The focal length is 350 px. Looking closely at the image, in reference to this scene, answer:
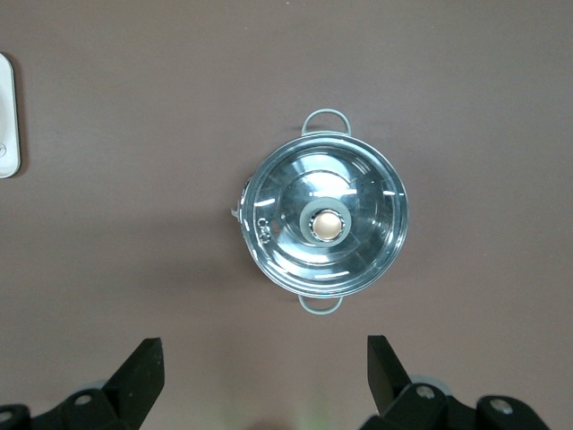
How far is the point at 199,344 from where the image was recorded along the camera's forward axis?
679 mm

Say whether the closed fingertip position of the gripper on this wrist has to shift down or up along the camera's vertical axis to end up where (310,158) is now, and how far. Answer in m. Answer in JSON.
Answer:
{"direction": "up", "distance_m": 0.153}

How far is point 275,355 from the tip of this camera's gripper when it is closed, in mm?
557

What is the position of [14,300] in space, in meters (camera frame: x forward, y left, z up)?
(0.679, 0.542, -0.167)

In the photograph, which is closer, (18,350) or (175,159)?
(175,159)

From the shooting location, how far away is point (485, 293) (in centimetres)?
64.4

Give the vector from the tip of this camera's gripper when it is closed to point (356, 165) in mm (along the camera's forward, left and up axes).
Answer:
(369, -115, 138)

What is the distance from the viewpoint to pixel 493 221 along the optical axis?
2.042ft

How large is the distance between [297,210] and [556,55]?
503 millimetres

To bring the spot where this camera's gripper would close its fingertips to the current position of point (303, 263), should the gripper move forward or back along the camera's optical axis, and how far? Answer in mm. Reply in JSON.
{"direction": "forward", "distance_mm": 378}

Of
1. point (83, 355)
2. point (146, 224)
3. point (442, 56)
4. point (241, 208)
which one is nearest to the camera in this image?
point (241, 208)

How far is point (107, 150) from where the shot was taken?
2.046ft

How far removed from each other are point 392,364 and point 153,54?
636 mm

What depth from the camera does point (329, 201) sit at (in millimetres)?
460

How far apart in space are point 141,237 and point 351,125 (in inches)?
17.12

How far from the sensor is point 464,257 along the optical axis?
0.64 m

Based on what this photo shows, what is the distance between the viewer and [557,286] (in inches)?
25.09

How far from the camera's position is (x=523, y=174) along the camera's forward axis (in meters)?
0.61

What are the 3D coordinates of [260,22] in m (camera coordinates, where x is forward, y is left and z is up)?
(0.579, 0.048, 0.326)

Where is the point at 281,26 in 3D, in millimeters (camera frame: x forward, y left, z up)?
(579, 12, 320)

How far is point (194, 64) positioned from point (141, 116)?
0.13 meters

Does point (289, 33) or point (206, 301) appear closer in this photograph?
point (289, 33)

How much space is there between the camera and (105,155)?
2.051 ft

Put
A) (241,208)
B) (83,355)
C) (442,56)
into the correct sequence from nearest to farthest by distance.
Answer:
1. (241,208)
2. (442,56)
3. (83,355)

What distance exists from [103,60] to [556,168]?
0.82 metres

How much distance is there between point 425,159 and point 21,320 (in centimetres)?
83.7
